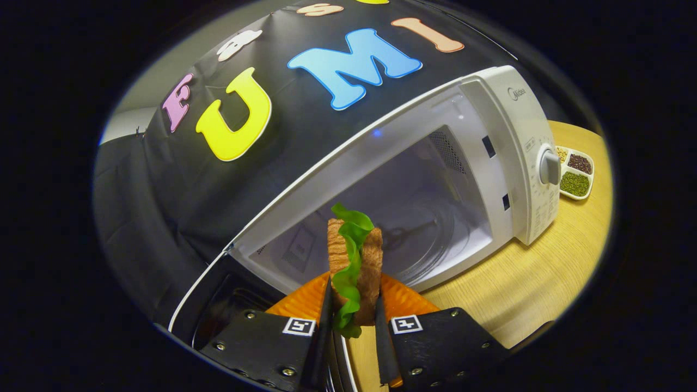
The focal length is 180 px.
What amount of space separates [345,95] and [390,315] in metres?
0.490

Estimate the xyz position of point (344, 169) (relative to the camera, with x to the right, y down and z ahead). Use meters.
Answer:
(-0.004, -0.026, 0.125)

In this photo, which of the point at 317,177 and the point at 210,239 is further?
the point at 210,239

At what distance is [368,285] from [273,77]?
59.0 centimetres

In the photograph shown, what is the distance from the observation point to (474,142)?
0.111 meters

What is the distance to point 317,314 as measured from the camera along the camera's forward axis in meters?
0.075

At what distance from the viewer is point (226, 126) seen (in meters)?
0.401

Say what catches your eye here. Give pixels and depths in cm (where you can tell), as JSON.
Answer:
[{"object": "sandwich", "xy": [353, 261], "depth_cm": 10.6}, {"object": "microwave door", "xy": [217, 294]}]

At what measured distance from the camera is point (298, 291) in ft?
0.328

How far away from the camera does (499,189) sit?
12.6 centimetres

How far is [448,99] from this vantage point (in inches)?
3.84

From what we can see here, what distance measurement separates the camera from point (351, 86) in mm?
371

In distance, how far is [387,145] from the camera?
118mm

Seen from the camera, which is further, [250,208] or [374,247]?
[250,208]

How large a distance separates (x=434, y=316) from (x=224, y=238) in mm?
715

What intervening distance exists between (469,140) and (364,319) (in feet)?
0.568

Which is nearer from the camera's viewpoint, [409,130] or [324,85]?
[409,130]

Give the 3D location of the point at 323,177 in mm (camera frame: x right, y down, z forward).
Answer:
(-20, -19, 128)
